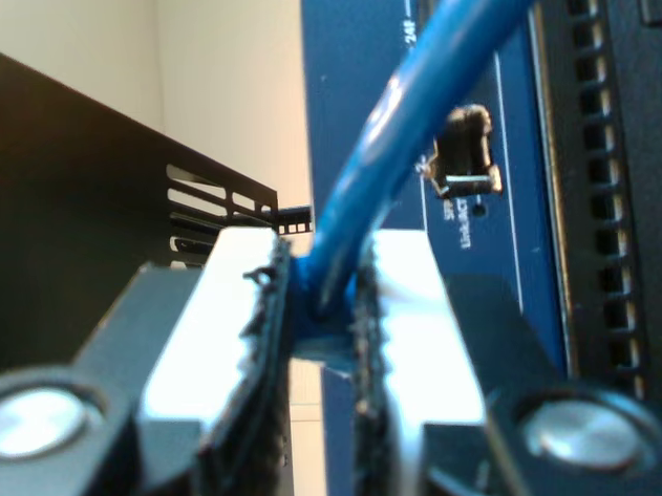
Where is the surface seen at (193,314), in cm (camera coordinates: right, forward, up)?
(-1.7, 8.1, -0.8)

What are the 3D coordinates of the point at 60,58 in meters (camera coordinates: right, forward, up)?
(-1.065, 2.552, 0.748)

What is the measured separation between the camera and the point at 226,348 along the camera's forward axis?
7.4 cm

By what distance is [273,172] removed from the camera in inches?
108.67

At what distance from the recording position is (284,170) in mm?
2728

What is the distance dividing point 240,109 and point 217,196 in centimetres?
261.4

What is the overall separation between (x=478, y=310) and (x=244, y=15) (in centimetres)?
324.8

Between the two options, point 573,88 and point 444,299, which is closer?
point 444,299

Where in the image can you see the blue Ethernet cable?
(417, 114)

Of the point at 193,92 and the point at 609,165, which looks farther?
the point at 193,92

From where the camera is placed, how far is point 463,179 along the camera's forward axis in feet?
0.396

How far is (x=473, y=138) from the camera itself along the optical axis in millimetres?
121

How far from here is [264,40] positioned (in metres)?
3.011

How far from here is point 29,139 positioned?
27.7 cm

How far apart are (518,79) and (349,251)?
0.185 ft

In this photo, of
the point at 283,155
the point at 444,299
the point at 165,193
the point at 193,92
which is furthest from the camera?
the point at 193,92

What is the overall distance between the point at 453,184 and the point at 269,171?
2689 mm

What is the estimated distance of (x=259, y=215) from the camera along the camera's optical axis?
0.587 metres
